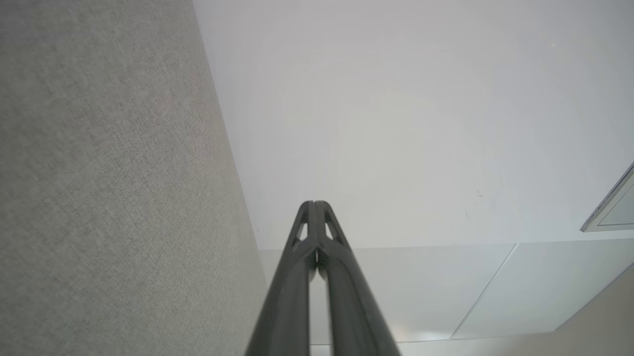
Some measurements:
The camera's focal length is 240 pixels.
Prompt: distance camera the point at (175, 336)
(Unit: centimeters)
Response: About 20.4 cm.

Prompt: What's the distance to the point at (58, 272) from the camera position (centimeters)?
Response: That's 12.0 cm.

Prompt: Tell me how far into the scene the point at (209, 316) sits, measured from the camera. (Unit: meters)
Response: It's roughly 0.260 m from the lens.

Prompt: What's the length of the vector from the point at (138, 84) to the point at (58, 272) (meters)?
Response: That's roughly 0.132 m.

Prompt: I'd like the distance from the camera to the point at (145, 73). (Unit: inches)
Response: Somewhere near 7.3 in.

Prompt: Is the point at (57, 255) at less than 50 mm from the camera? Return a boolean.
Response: False

